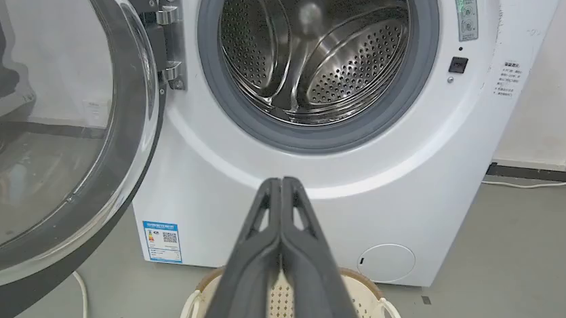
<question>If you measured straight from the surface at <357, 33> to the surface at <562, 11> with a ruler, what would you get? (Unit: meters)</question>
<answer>Roughly 0.605 m</answer>
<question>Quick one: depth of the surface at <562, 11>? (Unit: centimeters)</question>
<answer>Roughly 87.3 cm</answer>
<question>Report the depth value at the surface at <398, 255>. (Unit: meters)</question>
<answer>Roughly 0.639 m</answer>
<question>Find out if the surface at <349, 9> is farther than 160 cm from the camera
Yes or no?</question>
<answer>No</answer>
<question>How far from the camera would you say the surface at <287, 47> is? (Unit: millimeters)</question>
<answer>Roughly 829 mm</answer>
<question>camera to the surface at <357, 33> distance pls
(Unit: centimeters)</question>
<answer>Roughly 79.6 cm</answer>
